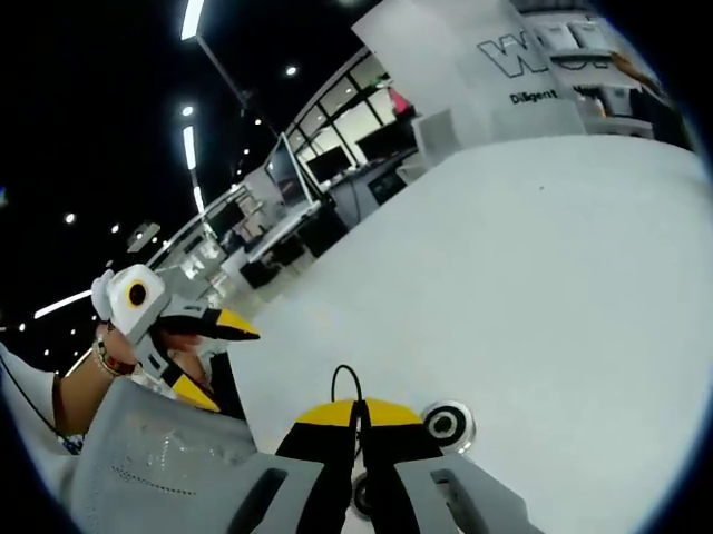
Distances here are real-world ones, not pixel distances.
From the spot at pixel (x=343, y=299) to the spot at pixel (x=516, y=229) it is 28.8 cm.
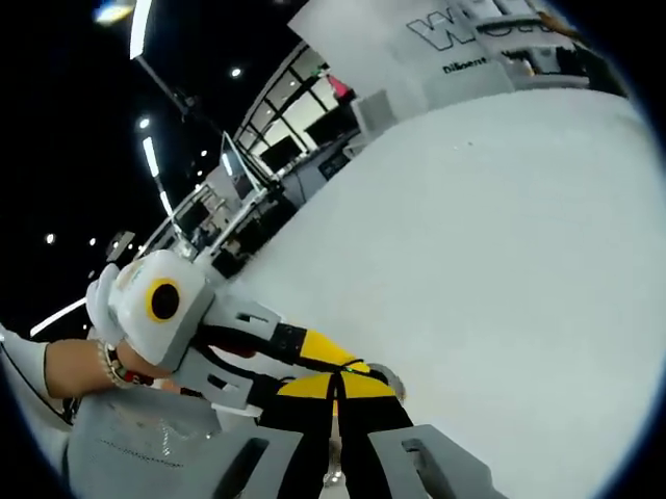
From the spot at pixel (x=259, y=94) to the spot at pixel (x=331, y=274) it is 418.9 cm.
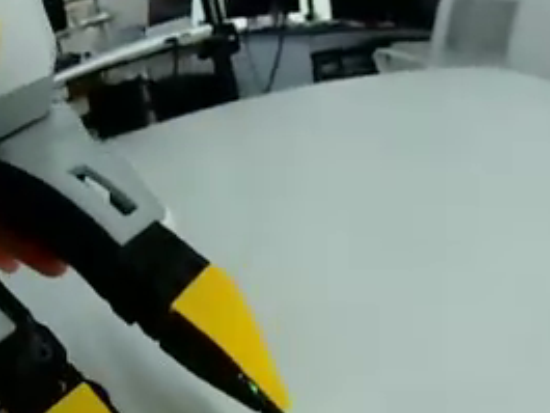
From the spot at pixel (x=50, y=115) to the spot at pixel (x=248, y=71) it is 212.8 cm.
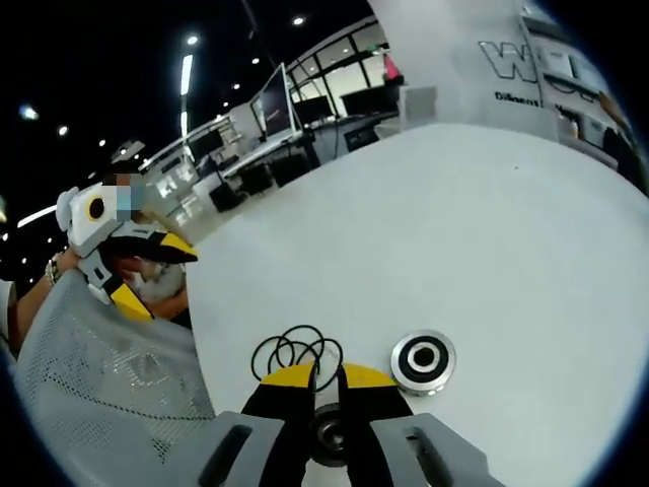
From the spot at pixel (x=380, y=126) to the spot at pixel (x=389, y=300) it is 170.7 cm.
